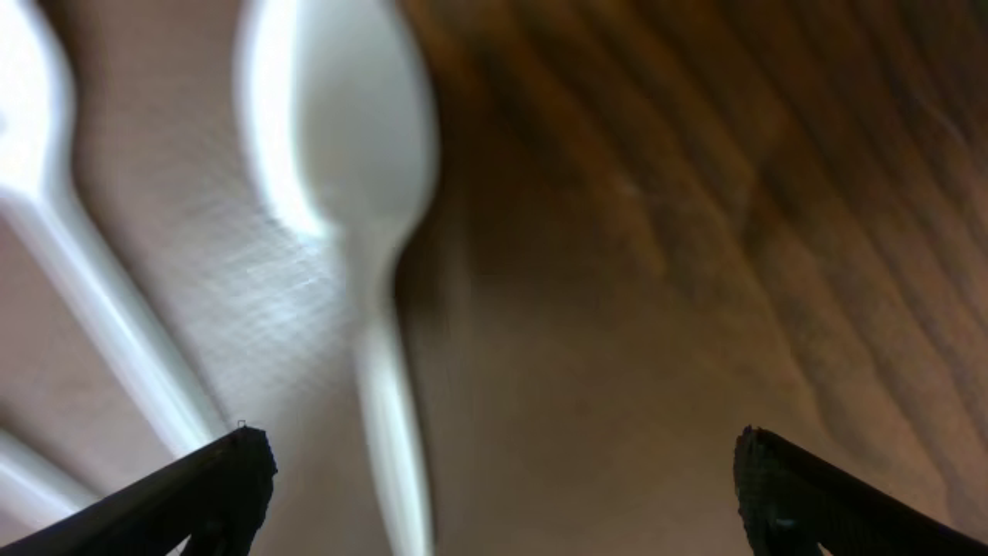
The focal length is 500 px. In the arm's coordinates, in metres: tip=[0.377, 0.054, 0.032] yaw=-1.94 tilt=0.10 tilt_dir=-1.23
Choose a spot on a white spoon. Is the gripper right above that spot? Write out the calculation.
White spoon: pixel (337, 121)
Going straight down, the gripper lands at: (482, 348)
Offset right in the picture ≈ -0.031 m
Offset up in the picture ≈ 0.058 m
Picture right, in the arm's axes = (cos(yaw), sin(yaw)) = (cos(-1.94), sin(-1.94)) = (-0.361, -0.933)
Picture up, in the arm's axes = (-sin(yaw), cos(yaw)) = (0.933, -0.361)
Move = offset right · picture right + offset up · picture up = -0.031 · (-0.361, -0.933) + 0.058 · (0.933, -0.361) = (0.065, 0.008) m
Target = tip + move = (0.377, 0.054) + (0.065, 0.008) = (0.442, 0.062) m
Length of the move = √(0.065² + 0.008²) = 0.065 m
Lined up (within 0.02 m)? 0.065 ≥ 0.02, so no
